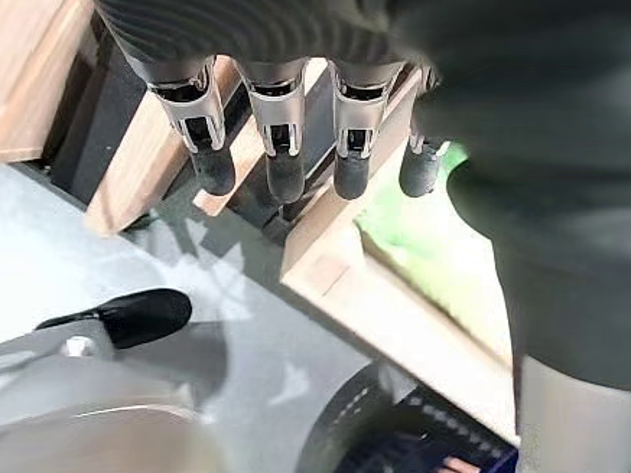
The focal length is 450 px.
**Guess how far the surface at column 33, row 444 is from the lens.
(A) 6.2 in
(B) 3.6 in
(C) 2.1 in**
A

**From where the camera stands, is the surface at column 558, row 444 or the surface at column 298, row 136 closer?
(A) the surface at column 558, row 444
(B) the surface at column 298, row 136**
A

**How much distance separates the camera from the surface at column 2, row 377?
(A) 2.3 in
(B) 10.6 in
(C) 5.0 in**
B

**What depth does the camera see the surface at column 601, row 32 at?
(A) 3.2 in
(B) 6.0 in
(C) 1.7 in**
C

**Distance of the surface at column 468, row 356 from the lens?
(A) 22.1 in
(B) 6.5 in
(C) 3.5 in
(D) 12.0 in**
D

